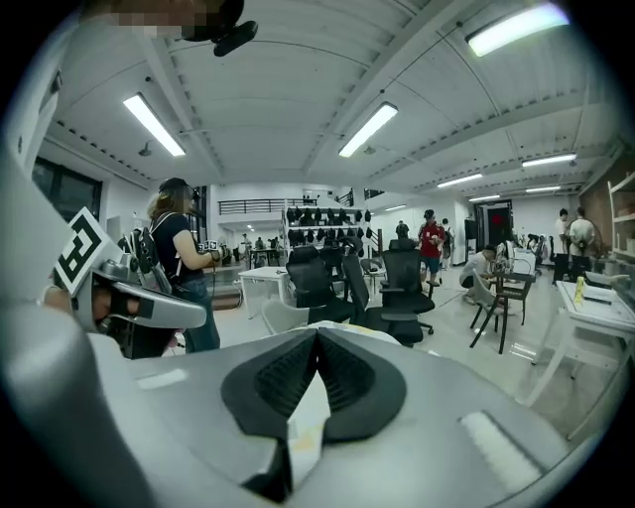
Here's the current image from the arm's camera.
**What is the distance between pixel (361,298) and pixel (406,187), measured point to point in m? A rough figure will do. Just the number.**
5.0

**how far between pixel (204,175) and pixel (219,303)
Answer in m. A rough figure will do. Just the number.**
2.8

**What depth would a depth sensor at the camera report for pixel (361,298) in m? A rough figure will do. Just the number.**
1.1

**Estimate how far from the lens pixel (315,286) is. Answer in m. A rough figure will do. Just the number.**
1.8

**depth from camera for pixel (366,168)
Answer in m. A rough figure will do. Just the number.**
3.4

